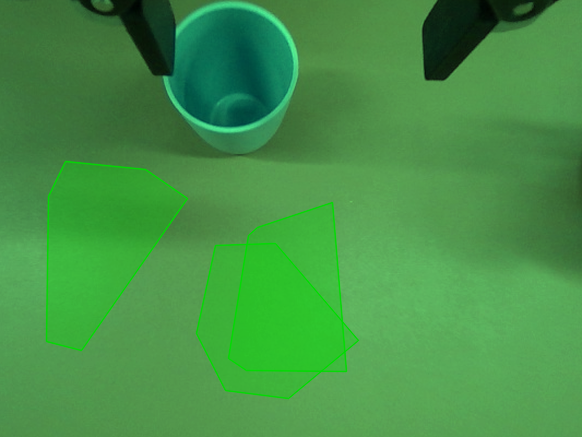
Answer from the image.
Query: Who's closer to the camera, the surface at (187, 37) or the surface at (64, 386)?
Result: surface at (187, 37)
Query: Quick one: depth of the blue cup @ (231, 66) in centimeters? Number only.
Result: 30.7
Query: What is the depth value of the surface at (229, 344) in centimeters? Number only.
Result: 32.6
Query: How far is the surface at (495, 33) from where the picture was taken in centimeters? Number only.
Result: 36.6
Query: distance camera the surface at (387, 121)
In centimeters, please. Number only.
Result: 35.2
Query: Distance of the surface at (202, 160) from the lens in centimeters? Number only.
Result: 33.9
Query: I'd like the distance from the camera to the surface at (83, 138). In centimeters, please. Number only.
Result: 33.3
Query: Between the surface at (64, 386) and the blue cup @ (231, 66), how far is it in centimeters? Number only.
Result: 27.4
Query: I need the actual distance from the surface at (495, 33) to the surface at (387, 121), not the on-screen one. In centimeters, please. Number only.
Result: 12.5
